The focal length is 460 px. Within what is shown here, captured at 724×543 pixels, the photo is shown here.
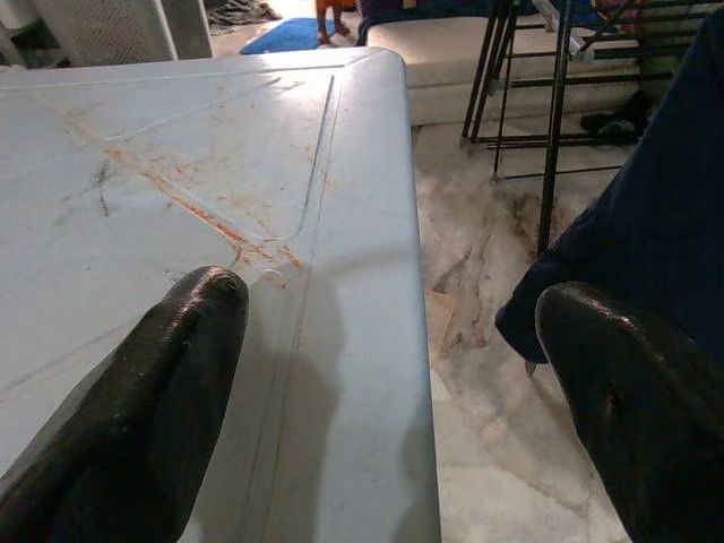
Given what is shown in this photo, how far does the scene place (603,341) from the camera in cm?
7.7

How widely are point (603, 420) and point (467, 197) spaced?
1276 mm

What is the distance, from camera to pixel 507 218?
1237mm

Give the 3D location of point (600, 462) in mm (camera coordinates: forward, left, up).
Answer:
(80, -41, -33)

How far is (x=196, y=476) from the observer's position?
0.07 meters

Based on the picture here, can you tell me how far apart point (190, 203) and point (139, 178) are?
3.3 centimetres

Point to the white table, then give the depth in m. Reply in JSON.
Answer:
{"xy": [205, 170], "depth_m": 0.173}

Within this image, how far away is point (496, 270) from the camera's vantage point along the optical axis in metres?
1.11

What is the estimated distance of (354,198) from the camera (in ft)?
0.52

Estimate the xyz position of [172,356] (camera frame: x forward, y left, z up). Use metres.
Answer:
(0.066, 0.028, -0.012)

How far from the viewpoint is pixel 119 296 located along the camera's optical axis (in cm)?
12.8

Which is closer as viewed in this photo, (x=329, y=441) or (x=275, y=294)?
(x=329, y=441)

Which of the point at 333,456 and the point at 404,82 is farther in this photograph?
the point at 404,82

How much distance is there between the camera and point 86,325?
0.12 m

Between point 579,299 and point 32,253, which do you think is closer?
point 579,299

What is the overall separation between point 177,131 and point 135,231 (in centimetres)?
6.8

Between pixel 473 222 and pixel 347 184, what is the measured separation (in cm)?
111.4

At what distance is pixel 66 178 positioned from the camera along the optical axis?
0.593 ft
